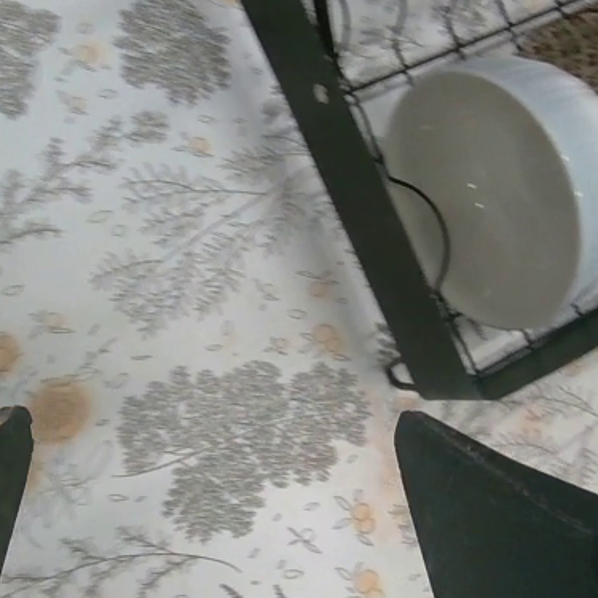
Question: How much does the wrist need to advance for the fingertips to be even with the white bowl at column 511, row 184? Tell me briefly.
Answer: About 12.8 cm.

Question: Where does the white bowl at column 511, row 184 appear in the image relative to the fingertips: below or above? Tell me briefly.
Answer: In the image, the white bowl at column 511, row 184 is above the fingertips.

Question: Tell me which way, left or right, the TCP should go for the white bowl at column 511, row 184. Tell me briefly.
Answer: Going by the photo, right.

